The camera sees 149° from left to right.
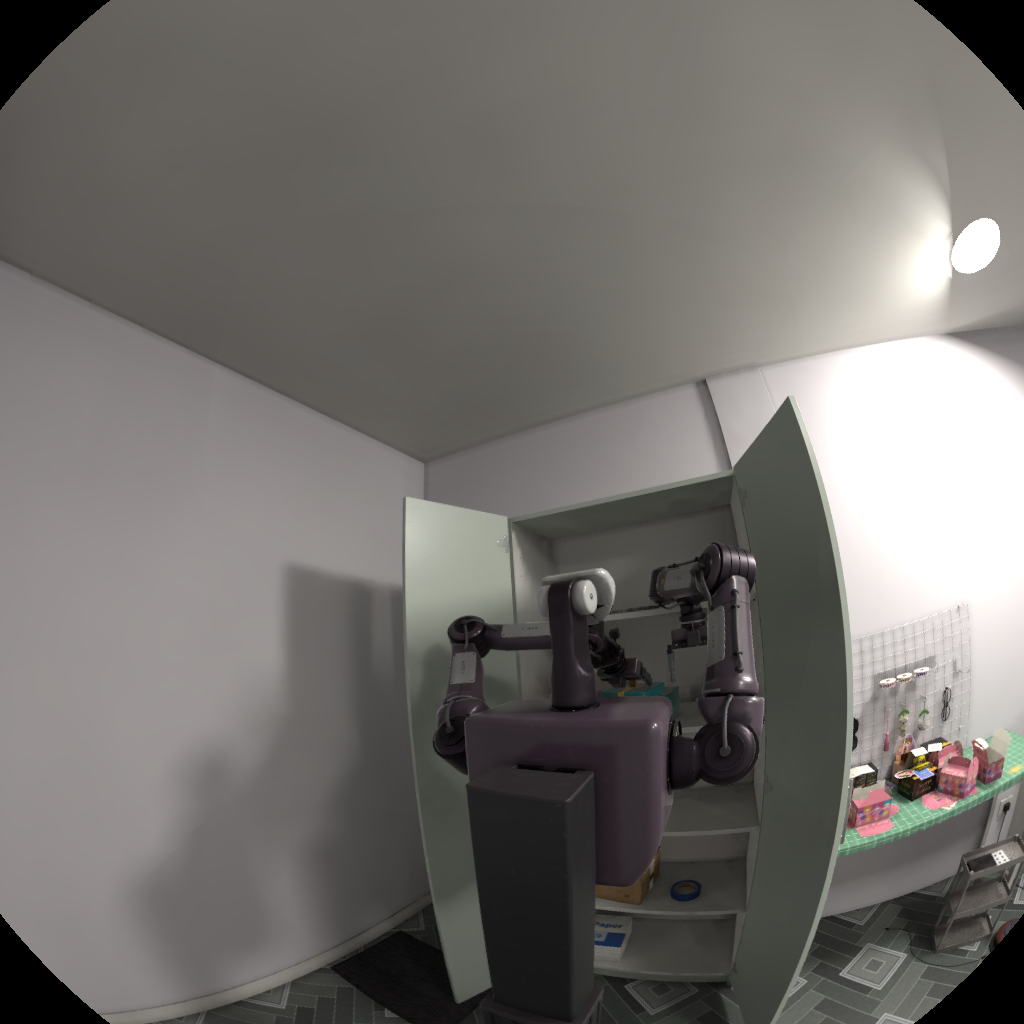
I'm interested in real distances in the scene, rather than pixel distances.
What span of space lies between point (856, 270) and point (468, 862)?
7.548 feet

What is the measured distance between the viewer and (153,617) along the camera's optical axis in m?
0.805

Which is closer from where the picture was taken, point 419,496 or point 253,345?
point 253,345

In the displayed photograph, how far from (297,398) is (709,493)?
1643 millimetres

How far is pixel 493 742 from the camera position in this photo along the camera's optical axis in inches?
19.34

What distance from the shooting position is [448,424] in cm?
179.9

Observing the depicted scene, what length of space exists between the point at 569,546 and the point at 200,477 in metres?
1.456

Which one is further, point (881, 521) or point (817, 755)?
point (881, 521)

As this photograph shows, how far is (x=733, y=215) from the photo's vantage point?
0.724 metres

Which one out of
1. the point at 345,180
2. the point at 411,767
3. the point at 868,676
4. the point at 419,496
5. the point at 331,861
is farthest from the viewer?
the point at 419,496

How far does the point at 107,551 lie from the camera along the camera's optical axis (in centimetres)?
70.4

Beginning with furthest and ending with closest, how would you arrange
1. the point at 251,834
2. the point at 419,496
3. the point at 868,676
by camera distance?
the point at 419,496 → the point at 868,676 → the point at 251,834

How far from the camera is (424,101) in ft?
1.522

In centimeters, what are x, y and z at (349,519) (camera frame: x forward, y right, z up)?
(163.8, -72.0, -3.3)

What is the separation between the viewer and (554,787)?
0.364 m

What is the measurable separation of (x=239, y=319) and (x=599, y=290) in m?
1.164

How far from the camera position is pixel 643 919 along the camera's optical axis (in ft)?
3.225

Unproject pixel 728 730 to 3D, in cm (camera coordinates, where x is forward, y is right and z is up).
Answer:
(41.5, 29.1, -29.4)

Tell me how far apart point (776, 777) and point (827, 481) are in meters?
1.076

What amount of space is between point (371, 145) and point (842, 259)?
1.395 meters

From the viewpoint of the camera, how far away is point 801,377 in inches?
50.44

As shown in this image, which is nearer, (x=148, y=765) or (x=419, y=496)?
(x=148, y=765)

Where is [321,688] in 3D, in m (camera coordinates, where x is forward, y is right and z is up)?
(1.304, -0.745, -0.690)
